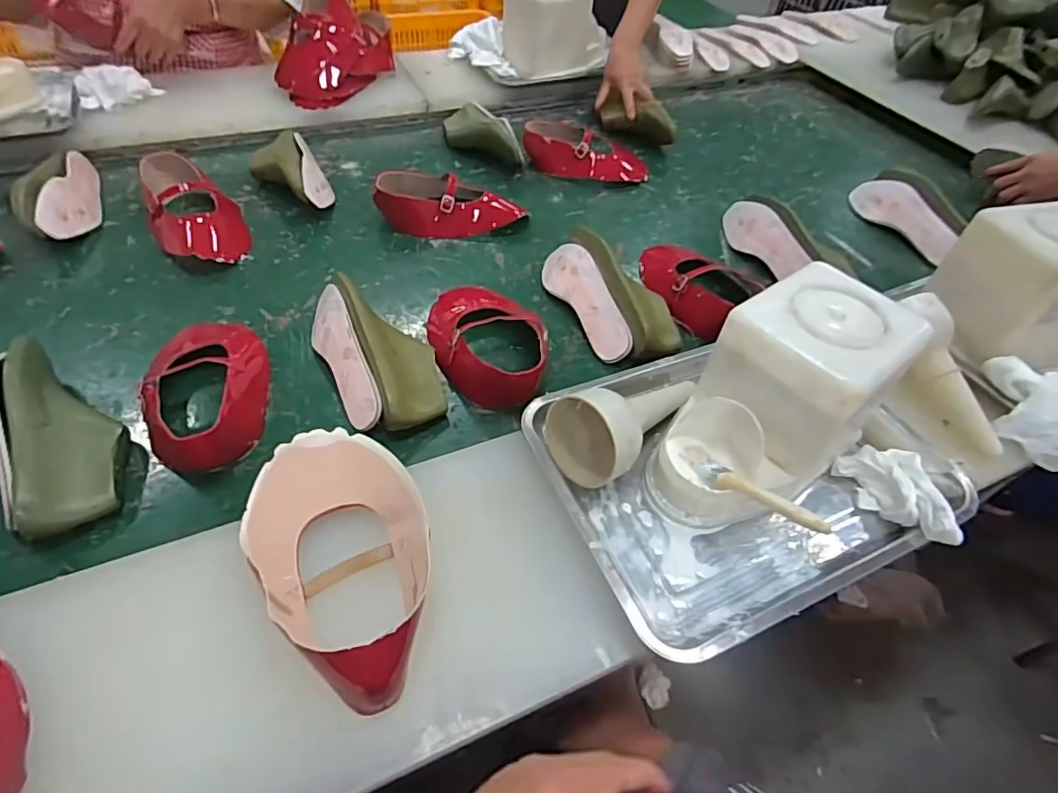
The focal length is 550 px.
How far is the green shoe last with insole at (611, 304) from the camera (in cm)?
77.7
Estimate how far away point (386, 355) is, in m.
0.638
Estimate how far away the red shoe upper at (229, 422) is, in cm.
64.2
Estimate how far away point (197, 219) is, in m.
0.815
